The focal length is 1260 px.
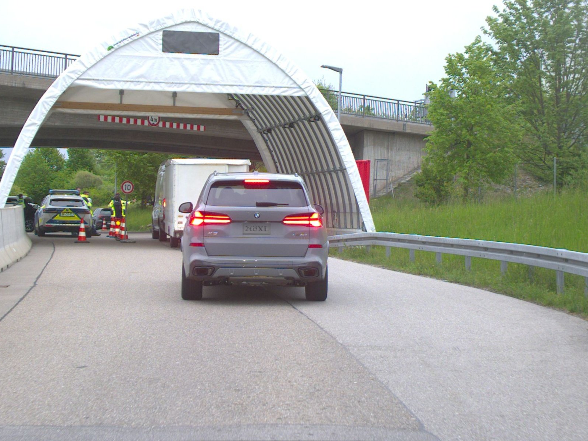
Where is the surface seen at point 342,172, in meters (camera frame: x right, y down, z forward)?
(1.51, -1.46, 39.08)

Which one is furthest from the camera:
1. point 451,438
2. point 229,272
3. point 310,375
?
point 229,272

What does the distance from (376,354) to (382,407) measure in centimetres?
292

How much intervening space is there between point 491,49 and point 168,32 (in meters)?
16.3

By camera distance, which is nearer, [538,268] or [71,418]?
[71,418]

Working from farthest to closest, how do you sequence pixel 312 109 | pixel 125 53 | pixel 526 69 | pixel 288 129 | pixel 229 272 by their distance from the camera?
pixel 526 69 > pixel 288 129 > pixel 312 109 > pixel 125 53 > pixel 229 272

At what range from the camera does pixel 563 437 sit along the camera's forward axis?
8.09 m

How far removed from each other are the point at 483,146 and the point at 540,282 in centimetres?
2759

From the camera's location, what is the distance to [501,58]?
171 feet

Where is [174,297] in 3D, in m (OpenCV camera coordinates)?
(-1.70, 1.09, 17.92)

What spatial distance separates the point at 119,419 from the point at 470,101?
38641 millimetres

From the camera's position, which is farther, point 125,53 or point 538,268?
point 125,53

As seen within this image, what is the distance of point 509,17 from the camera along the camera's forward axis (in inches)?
2089

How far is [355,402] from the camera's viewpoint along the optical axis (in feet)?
30.1

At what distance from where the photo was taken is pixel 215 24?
116 ft

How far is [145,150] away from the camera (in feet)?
230

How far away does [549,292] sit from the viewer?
1782 cm

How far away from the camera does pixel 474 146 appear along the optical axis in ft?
154

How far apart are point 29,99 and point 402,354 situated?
44347 mm

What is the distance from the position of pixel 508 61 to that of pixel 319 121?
16.0m

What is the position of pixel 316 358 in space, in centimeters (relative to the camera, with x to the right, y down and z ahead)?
(20, 125, 1148)

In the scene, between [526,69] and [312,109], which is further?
[526,69]

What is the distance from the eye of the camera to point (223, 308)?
1631 centimetres
